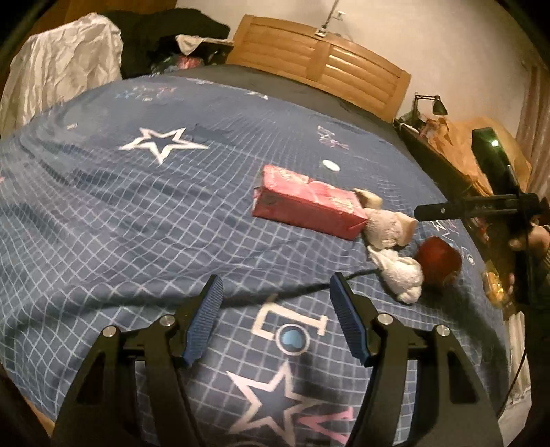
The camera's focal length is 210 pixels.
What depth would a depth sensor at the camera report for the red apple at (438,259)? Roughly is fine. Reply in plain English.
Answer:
The red apple at (438,259) sits about 9 inches away.
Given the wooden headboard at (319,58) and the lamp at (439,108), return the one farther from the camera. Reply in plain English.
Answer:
That would be the wooden headboard.
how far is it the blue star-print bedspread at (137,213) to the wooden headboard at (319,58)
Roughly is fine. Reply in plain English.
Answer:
About 70 inches, straight-line.
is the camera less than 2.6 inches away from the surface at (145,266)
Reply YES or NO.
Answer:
NO
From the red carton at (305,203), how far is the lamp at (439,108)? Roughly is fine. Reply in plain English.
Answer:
Roughly 64 inches in a straight line.
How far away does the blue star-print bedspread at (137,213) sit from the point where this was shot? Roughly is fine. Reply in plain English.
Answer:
Somewhere near 7 inches.
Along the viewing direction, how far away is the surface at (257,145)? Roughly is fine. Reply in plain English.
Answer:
About 15 inches from the camera.
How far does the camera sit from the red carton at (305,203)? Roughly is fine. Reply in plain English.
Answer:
It's roughly 9 inches from the lens.
